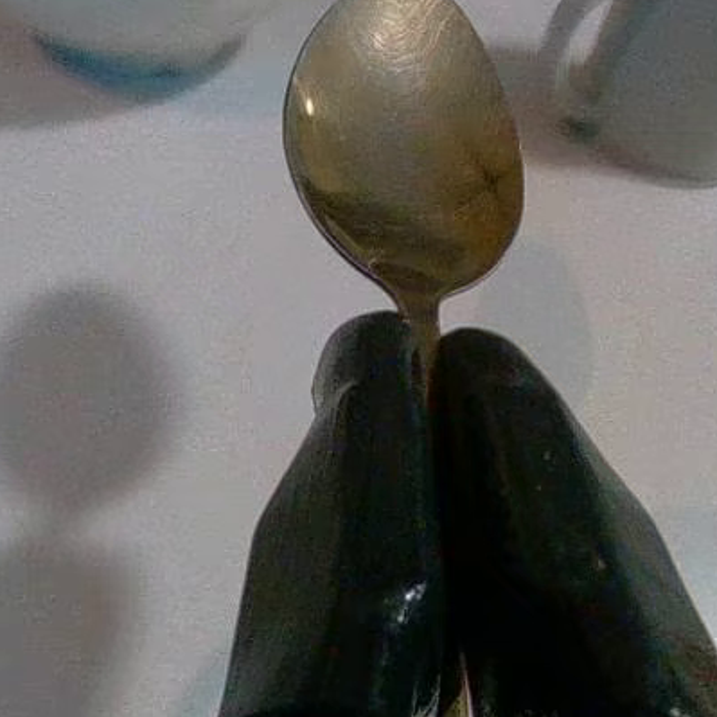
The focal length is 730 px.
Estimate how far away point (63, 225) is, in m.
0.214
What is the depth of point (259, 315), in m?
0.203
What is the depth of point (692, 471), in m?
0.190
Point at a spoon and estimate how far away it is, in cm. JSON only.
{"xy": [407, 144], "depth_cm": 11.8}
